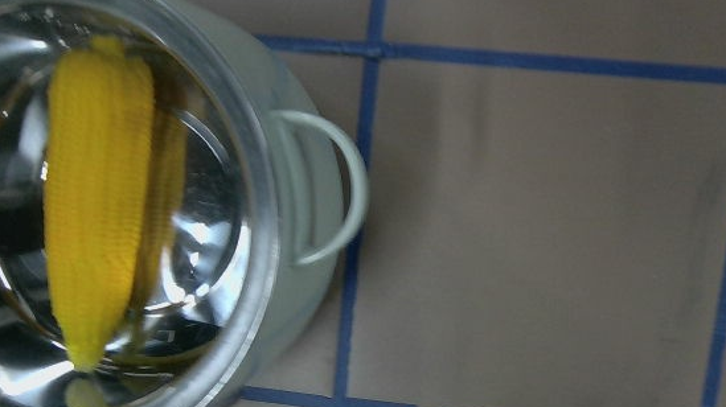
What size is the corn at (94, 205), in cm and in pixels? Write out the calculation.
True size ~ 18.1 cm
Opposite edges: (86, 370), (104, 37)
Size in pixels = sqrt((104 - 86)**2 + (370 - 37)**2) = 333 px
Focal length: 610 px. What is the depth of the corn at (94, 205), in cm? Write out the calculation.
Depth = focal length * true size / size in pixels = 610 * 18.1 / 333 = 33.2 cm
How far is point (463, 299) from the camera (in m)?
0.41
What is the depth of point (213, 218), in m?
0.36
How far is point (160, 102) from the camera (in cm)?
34.6
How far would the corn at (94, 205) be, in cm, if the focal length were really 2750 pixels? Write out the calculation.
Depth = focal length * true size / size in pixels = 2750 * 18.1 / 333 = 149.5 cm
